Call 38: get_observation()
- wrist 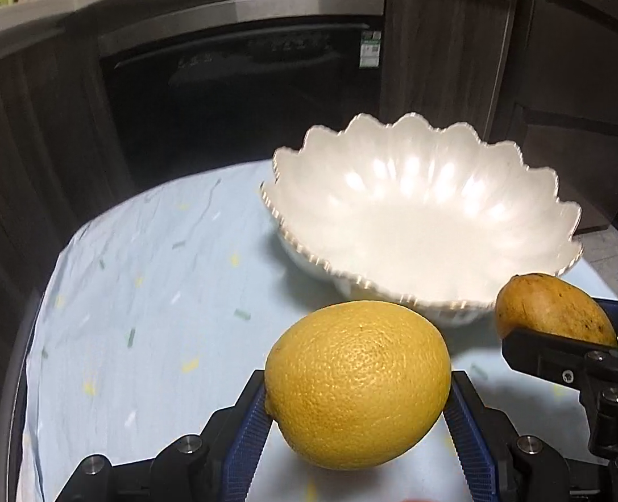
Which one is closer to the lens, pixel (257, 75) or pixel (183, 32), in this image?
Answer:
Pixel (183, 32)
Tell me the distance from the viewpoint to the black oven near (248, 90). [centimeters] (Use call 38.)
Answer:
68.3 cm
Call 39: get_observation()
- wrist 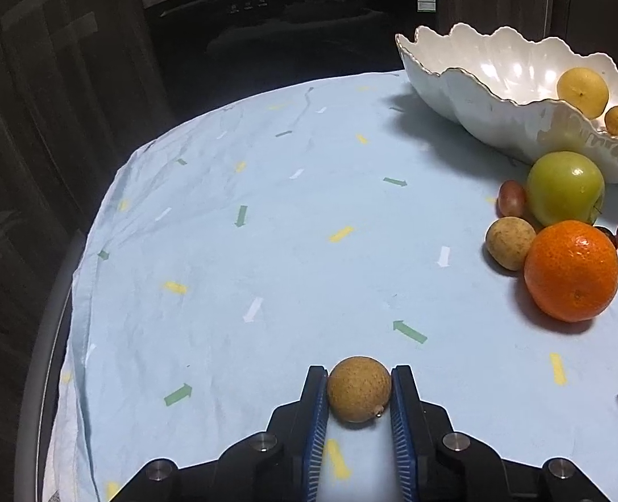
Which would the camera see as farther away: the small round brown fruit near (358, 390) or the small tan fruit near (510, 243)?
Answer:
The small tan fruit
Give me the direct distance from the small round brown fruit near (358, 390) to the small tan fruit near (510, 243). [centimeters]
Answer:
10.1 cm
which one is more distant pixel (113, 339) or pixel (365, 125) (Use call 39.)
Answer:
Pixel (365, 125)
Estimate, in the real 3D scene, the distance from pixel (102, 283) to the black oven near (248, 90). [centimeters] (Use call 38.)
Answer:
53.2 cm
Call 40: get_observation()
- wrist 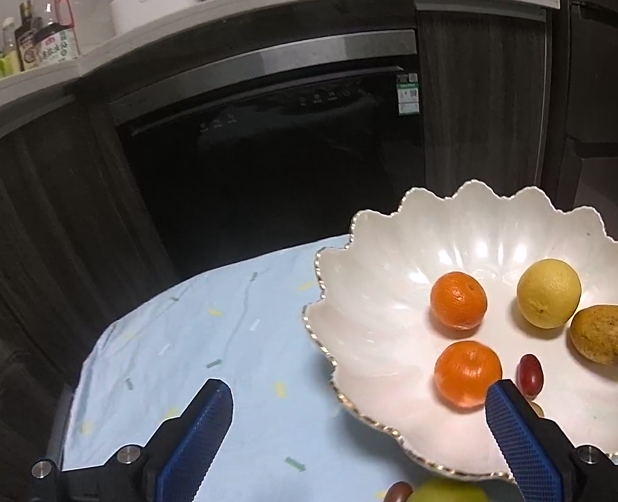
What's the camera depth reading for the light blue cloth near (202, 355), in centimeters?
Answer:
30.0 cm
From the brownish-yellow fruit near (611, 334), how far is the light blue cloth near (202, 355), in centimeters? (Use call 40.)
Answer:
33.8 cm
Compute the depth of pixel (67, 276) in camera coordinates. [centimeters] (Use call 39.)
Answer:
31.3 cm
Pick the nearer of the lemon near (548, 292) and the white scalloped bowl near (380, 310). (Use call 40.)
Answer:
The lemon
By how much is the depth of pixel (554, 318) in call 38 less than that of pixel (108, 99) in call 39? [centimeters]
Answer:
34.7 cm
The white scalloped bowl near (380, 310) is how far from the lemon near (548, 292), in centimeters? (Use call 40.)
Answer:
13.6 cm
